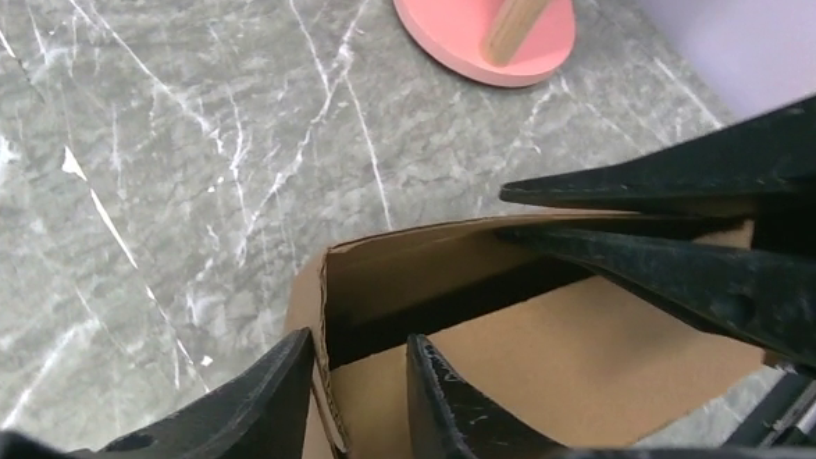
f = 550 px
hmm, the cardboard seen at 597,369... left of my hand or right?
right
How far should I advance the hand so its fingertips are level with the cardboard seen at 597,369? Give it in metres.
0.018
